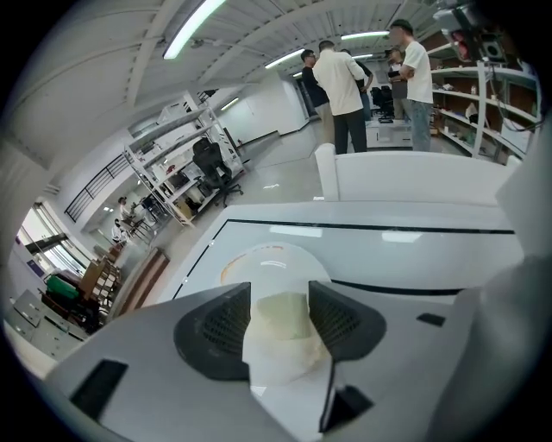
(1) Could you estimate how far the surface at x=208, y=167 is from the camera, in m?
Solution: 1.891
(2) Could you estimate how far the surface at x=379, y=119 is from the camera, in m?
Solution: 1.672
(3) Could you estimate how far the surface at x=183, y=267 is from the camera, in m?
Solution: 0.220
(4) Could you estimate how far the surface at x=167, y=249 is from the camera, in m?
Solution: 2.104
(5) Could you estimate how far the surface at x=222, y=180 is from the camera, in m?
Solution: 2.111
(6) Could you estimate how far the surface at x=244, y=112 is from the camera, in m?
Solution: 4.821
